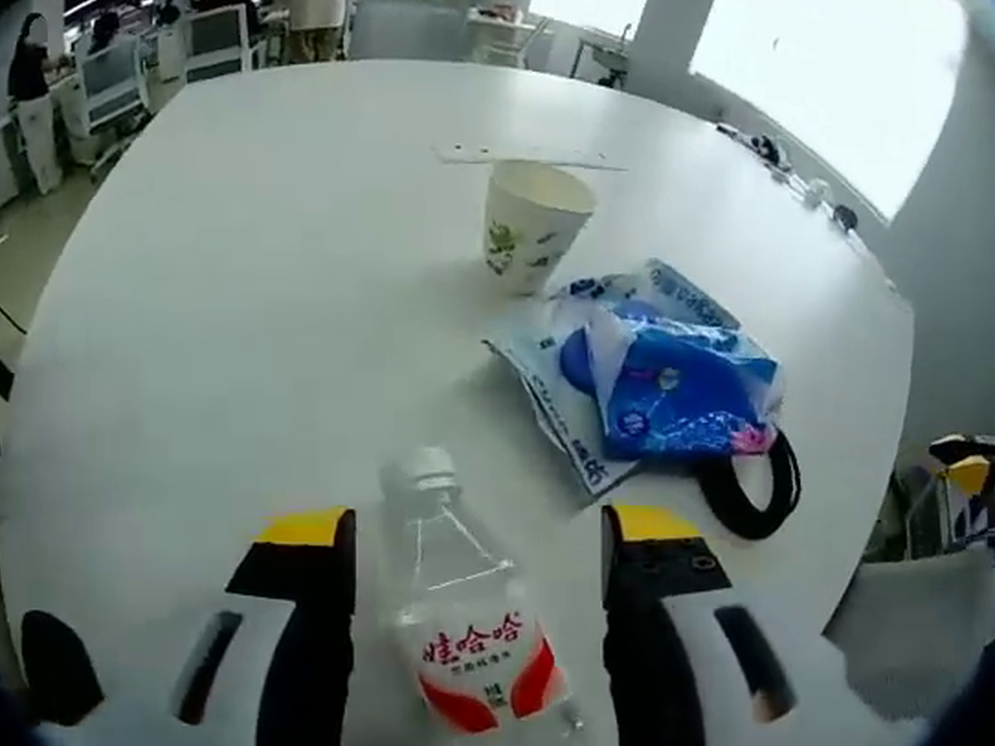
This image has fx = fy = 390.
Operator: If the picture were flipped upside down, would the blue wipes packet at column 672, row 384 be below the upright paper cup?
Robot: no
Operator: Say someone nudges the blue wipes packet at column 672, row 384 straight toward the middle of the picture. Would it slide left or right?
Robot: left
